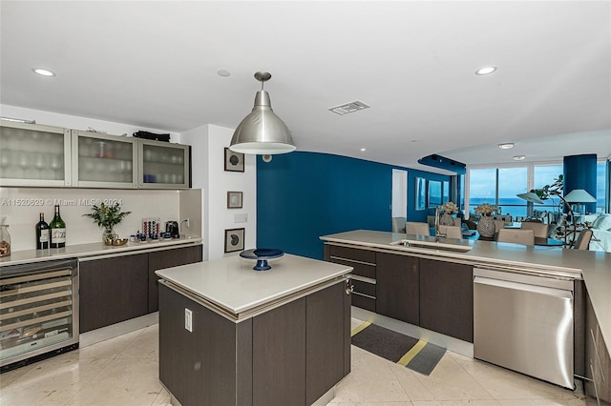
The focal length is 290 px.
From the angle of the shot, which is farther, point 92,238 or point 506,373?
point 92,238

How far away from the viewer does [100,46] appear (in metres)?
1.67

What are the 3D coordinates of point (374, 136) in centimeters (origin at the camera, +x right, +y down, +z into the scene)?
(99, -94, 412)

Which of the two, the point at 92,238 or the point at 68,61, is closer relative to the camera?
the point at 68,61

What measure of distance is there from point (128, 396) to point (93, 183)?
2.04 m

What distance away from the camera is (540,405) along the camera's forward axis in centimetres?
199

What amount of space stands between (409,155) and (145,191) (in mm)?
4788

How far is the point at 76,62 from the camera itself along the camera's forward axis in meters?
1.87

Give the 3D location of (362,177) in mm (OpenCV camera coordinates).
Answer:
(1295, -577, 6594)

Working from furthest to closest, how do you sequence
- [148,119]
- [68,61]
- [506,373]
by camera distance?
[148,119]
[506,373]
[68,61]

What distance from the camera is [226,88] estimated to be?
7.55 feet

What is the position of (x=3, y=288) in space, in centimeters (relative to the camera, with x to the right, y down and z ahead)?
(-244, 69, 234)

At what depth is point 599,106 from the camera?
2648 millimetres

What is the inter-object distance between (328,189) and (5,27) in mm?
4691

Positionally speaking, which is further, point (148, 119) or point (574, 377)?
point (148, 119)

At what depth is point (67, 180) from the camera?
278 centimetres

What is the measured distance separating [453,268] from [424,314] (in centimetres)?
56

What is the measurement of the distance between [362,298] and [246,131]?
7.76 feet

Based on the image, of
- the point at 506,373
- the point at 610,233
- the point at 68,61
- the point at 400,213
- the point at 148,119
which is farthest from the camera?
the point at 400,213

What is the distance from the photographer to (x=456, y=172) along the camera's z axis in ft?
33.7

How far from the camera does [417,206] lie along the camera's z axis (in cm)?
925

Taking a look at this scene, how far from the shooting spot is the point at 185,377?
1.75 m

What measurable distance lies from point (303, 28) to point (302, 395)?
2.09 metres
